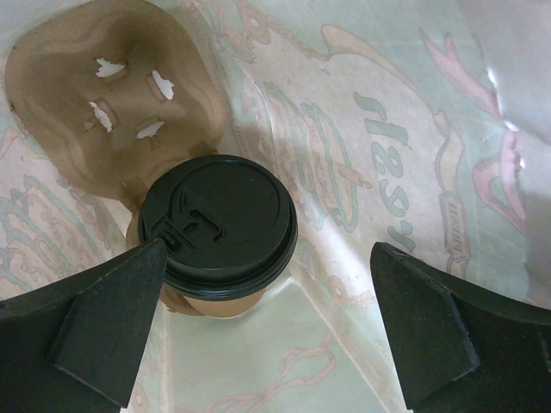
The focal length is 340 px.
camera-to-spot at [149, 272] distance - 128mm.
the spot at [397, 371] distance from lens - 118mm.
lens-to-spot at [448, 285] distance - 92mm.
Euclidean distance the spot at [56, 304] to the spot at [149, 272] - 53mm.
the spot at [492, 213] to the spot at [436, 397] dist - 52mm.
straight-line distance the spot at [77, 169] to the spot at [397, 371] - 183mm.
